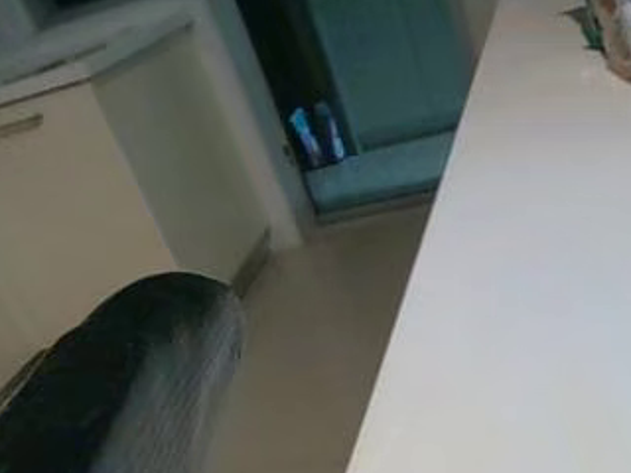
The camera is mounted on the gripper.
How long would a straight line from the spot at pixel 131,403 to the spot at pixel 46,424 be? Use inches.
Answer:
0.3 inches
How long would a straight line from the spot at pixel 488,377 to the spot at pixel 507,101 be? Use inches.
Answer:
11.3 inches
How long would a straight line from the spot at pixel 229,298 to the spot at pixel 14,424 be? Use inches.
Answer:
1.4 inches
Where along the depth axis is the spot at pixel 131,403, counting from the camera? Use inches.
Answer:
2.9 inches
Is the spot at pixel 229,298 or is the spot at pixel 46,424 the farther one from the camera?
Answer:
The spot at pixel 229,298
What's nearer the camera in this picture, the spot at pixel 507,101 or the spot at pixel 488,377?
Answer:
The spot at pixel 488,377
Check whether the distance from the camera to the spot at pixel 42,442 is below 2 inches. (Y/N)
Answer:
N
